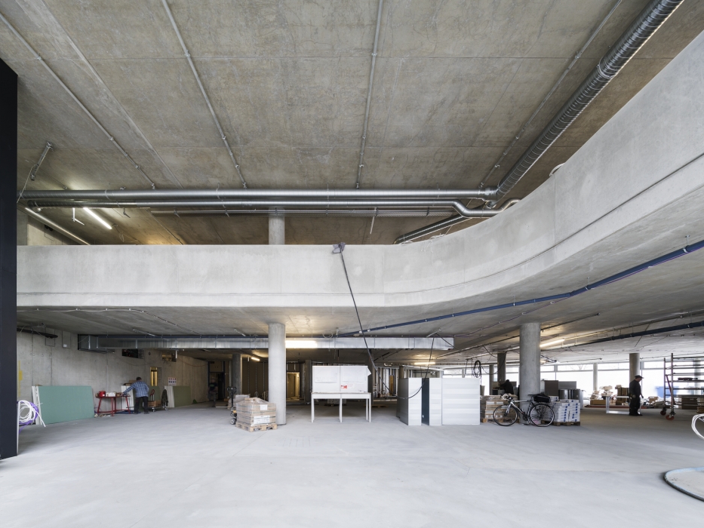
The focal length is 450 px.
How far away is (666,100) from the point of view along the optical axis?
17.5 feet

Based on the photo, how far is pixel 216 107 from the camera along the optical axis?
10.6m

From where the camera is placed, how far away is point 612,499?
601cm

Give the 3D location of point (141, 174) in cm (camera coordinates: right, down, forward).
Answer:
(-661, -280, 1405)

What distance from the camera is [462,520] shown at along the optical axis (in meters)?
5.18

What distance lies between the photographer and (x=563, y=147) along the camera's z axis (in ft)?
42.7

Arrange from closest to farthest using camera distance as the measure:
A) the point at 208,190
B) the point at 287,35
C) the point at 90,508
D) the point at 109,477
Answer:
the point at 90,508 → the point at 109,477 → the point at 287,35 → the point at 208,190

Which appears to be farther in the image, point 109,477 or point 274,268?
point 274,268

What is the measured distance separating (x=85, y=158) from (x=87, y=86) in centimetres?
382

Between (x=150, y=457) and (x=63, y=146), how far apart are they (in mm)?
8813

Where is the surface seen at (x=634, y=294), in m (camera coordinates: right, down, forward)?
(7.15, 0.78, 11.40)

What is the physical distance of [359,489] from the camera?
6492mm

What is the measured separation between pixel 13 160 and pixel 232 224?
8.55m

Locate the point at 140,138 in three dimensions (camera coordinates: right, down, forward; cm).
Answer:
(-564, -335, 1195)

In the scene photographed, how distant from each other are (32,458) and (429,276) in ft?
31.1

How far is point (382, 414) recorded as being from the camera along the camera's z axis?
61.7ft

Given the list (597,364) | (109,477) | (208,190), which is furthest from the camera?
(597,364)

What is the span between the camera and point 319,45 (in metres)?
8.72

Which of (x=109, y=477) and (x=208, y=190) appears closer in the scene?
(x=109, y=477)

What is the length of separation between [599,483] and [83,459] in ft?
30.1

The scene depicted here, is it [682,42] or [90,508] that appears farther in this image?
[682,42]

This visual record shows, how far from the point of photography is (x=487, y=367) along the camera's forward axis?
170 ft

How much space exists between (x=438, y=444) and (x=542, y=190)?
20.3ft
